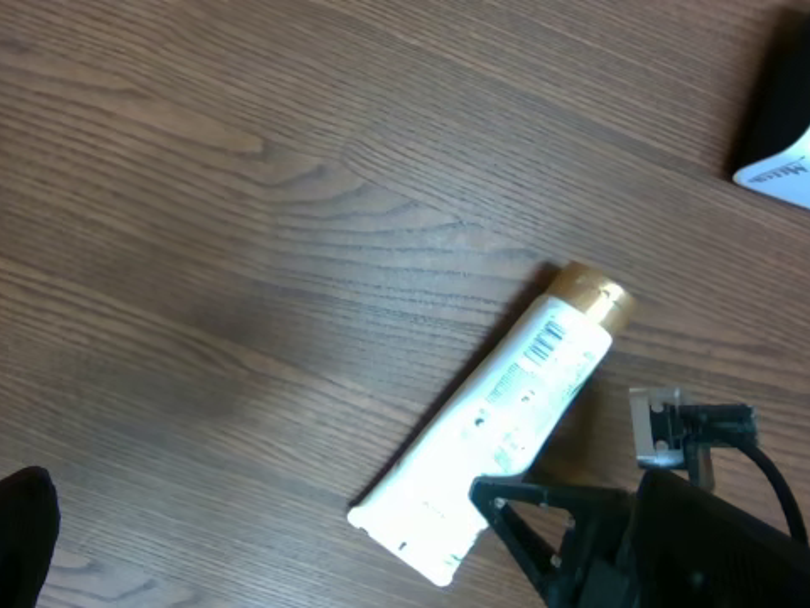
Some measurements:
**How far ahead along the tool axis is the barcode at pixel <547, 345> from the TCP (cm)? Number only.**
20.9

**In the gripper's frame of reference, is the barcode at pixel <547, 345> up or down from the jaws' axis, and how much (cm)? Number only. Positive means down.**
9.1

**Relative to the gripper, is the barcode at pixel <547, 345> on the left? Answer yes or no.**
no

